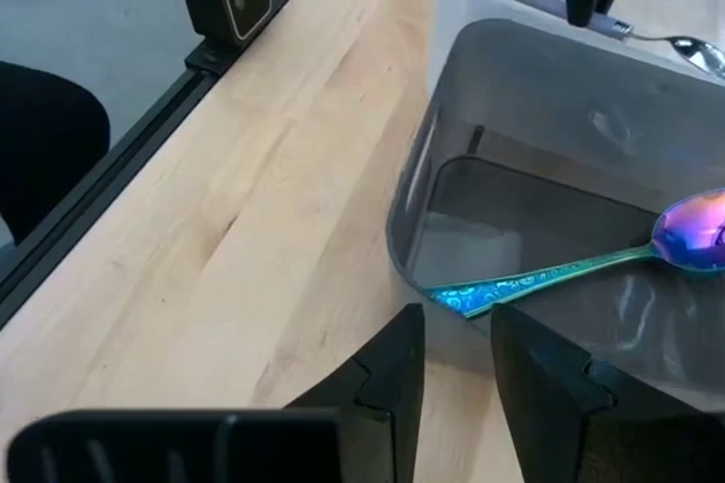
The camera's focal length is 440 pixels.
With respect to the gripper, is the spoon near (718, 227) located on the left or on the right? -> right
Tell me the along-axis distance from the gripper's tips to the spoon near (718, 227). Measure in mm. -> 107
